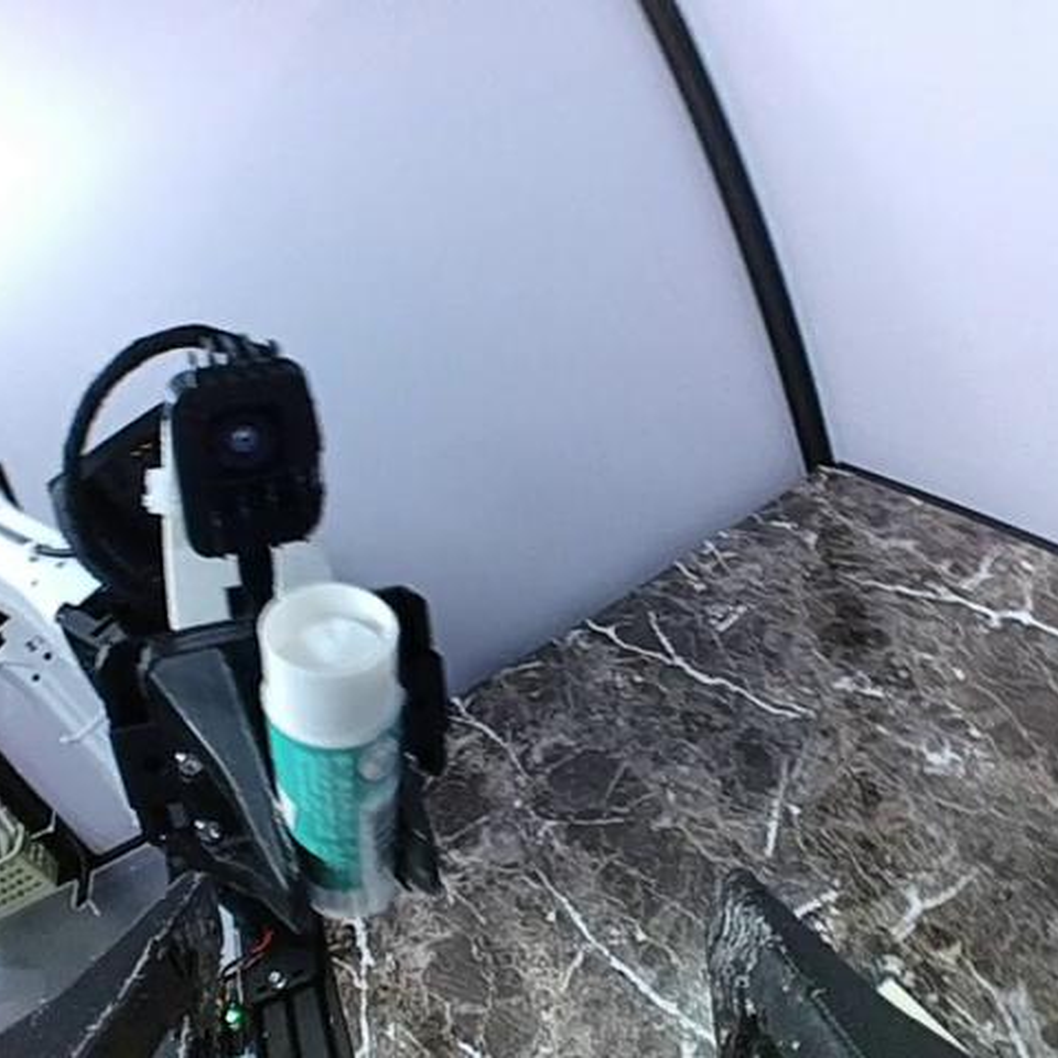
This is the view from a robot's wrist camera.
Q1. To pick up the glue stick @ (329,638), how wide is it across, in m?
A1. 0.022 m.

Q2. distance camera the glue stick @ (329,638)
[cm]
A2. 11.7 cm.

